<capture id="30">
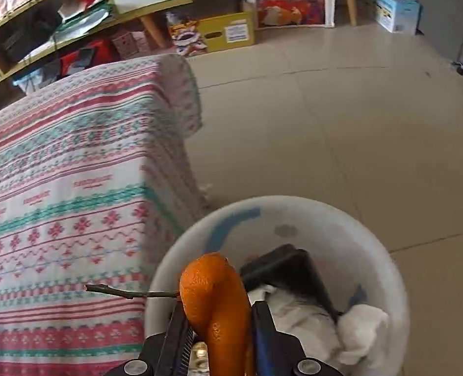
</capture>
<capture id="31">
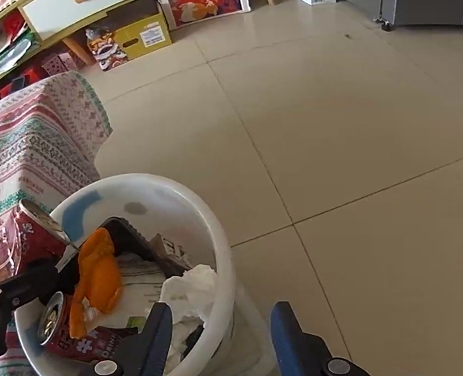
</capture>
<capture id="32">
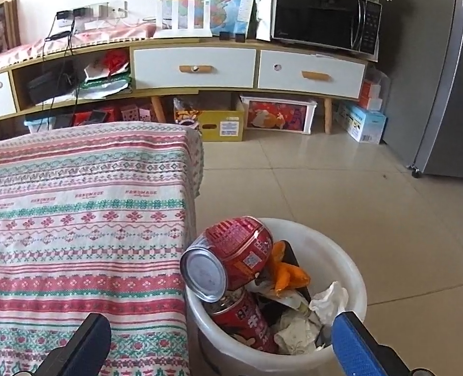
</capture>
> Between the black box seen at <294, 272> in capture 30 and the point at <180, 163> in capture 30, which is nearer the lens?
The black box seen at <294, 272> in capture 30.
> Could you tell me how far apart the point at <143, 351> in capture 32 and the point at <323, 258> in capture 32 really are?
0.23 meters.
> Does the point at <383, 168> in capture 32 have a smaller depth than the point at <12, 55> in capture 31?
Nope.
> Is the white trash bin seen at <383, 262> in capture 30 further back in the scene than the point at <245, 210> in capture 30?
Nope.
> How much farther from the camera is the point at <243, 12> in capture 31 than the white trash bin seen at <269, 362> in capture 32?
0.84 meters.
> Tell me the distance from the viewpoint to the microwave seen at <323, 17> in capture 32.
1.00 meters.
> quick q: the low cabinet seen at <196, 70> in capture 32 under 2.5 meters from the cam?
Yep.
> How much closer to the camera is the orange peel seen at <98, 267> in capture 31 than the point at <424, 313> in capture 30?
0.24 meters.
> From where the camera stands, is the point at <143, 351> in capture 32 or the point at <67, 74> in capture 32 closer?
The point at <143, 351> in capture 32.
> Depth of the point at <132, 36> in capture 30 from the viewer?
1.02 meters.
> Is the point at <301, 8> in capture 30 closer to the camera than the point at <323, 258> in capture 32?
Nope.
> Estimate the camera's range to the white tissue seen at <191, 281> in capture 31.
0.19 meters.
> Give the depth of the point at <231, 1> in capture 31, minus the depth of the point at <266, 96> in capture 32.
-0.25 meters.
